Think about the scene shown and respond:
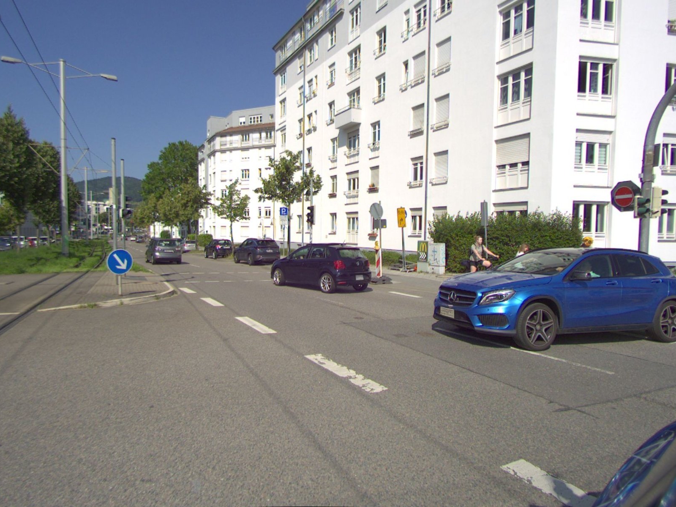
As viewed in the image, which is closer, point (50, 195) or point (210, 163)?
point (50, 195)

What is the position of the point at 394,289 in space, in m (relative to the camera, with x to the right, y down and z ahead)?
(1.87, 1.16, 14.23)

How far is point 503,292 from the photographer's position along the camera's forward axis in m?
6.32

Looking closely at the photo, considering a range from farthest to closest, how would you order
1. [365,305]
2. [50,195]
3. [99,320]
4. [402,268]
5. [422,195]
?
[50,195], [422,195], [402,268], [365,305], [99,320]

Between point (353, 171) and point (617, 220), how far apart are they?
16.6 meters

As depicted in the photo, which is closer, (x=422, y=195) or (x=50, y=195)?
(x=422, y=195)

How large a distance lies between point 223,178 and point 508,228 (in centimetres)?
5420

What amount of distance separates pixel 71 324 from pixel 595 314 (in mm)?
8362

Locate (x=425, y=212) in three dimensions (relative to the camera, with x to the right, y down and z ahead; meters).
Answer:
(4.84, -2.18, 23.75)

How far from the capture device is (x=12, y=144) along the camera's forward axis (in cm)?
2957

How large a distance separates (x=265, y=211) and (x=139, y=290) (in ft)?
171

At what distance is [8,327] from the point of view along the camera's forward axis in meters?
6.39

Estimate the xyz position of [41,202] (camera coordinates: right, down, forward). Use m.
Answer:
(-30.58, -5.07, 41.12)

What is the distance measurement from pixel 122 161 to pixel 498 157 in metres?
16.1

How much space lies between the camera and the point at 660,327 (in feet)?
23.5

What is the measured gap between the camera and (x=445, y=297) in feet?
23.9

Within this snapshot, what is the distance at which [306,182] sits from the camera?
23.5 metres

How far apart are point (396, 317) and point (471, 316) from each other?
2165mm

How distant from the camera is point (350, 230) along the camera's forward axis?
102 feet

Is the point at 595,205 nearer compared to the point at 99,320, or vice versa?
the point at 99,320

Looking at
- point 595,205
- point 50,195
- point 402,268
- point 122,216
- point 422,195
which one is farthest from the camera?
point 50,195

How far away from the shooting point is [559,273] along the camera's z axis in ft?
21.4

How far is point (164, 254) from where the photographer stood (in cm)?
2449
